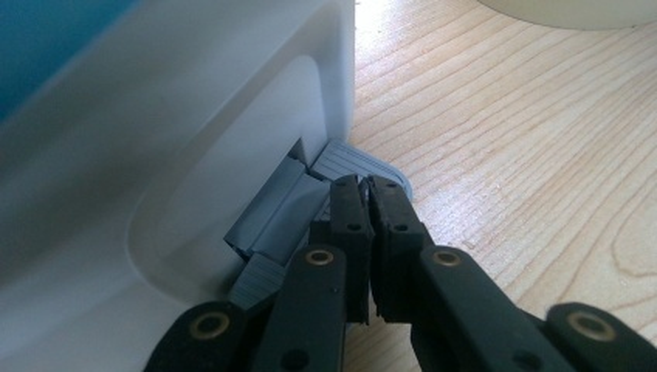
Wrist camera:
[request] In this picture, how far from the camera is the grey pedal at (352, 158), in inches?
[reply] Approx. 5.0 inches
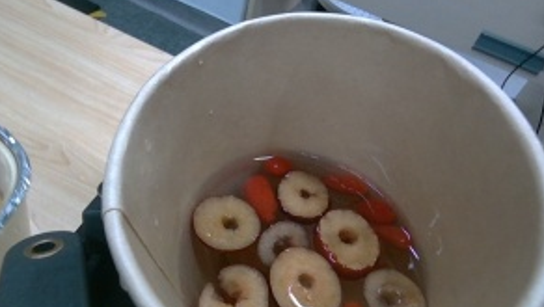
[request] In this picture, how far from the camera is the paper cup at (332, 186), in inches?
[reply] Approx. 5.3 inches
